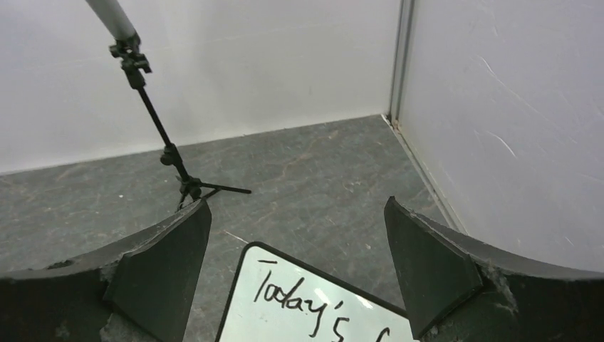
The scribbled whiteboard seen at <298, 306> appears at a camera distance of 32 cm.
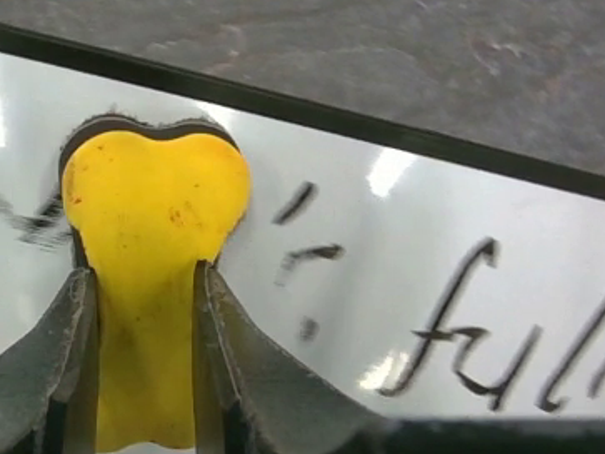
The soft eraser seen at <155, 196> appears at a camera distance of 14 cm.
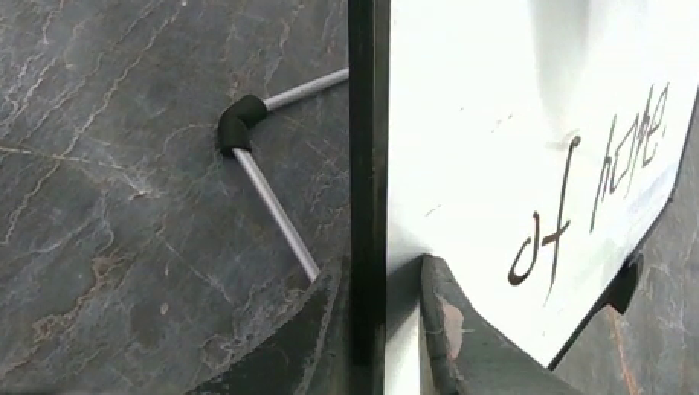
Pixel <84, 249> appears at a camera distance of 20 cm.
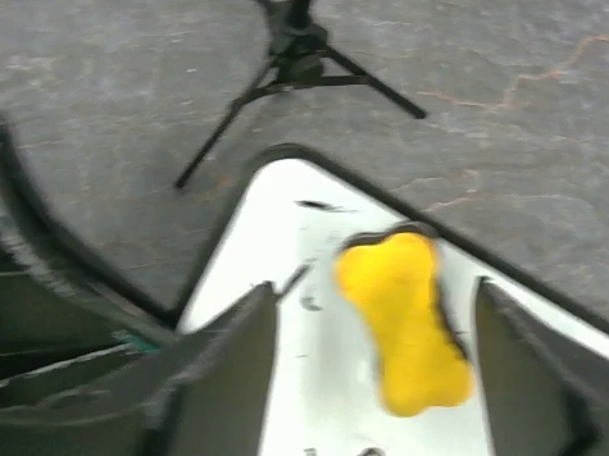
Pixel <435, 247> appears at a camera distance of 21 cm.
